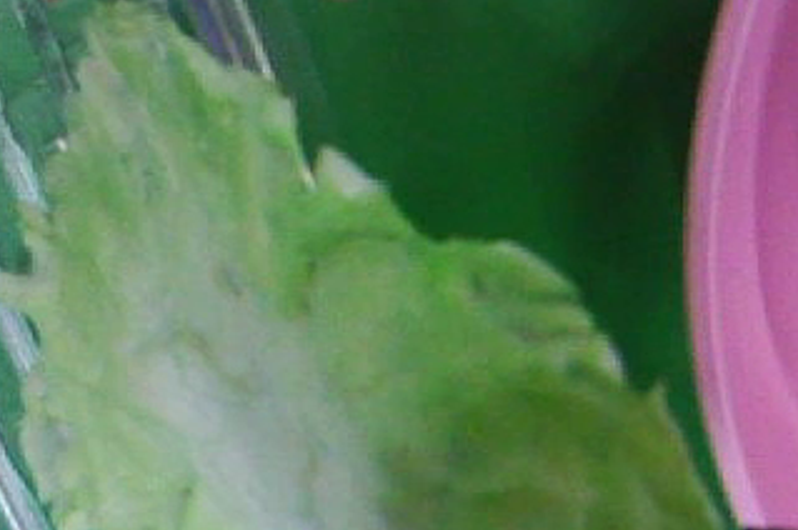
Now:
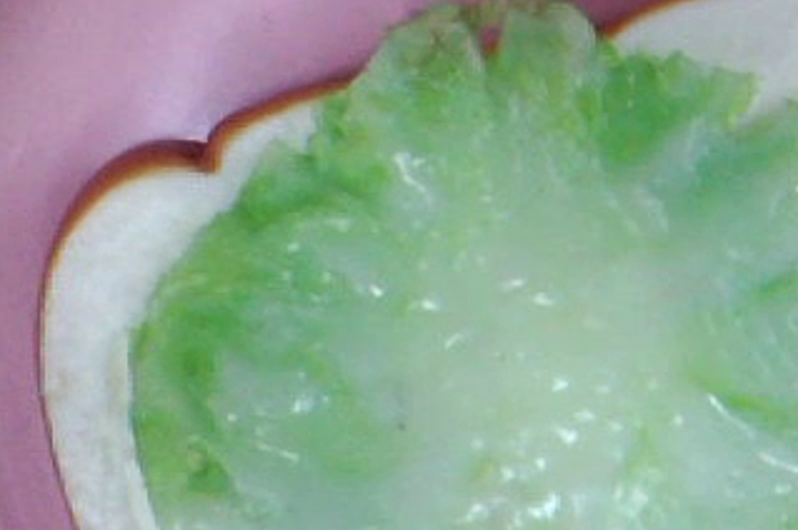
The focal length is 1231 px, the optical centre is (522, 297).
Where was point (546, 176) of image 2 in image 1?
out of view
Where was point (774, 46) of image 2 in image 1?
out of view
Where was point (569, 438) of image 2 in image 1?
out of view
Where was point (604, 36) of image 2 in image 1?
out of view
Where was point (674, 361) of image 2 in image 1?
out of view
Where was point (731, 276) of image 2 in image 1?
out of view
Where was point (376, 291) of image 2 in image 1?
out of view
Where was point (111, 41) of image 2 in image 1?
out of view
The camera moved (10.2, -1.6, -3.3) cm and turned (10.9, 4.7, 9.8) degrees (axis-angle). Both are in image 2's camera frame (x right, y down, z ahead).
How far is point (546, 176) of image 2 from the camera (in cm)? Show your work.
Same point in image 1: out of view, so can't triangulate
Depth by eye: about 17.6 cm
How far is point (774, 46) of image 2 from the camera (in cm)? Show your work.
Same point in image 1: out of view, so can't triangulate
Depth by eye: about 18.1 cm
